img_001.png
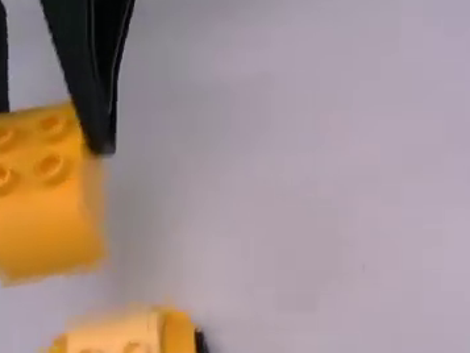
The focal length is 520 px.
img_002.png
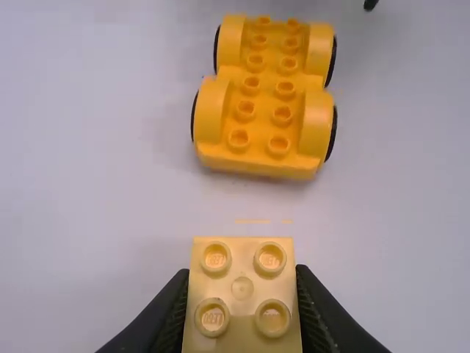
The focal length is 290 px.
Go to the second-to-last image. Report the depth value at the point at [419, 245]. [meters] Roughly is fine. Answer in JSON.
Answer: {"value_m": 0.24}
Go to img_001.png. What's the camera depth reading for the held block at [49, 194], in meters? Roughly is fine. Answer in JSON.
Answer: {"value_m": 0.16}
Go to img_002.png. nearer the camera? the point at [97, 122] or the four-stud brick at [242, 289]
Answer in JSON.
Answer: {"value": "four-stud brick at [242, 289]"}
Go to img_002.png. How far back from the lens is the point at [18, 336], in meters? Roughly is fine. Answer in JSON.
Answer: {"value_m": 0.10}
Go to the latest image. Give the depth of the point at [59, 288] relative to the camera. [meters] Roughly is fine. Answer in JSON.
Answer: {"value_m": 0.11}
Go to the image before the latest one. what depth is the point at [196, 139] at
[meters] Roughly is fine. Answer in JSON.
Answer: {"value_m": 0.28}
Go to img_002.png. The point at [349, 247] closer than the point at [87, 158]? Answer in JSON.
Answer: {"value": true}
